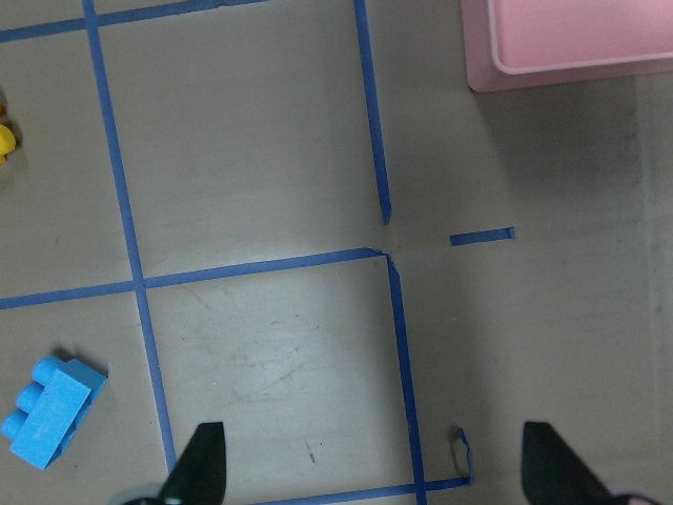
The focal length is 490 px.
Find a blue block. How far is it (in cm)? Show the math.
Location: (55, 404)
Endpoints: (20, 457), (78, 361)
Apparent size = √((78 − 20)² + (457 − 361)²) = 112 px
Real size ≈ 10.0 cm
Depth = focal length × real size ÷ apparent size = 490 × 10.0 ÷ 112 = 43.8 cm
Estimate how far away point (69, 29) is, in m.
0.44
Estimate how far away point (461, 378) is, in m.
0.47
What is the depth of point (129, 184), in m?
0.45
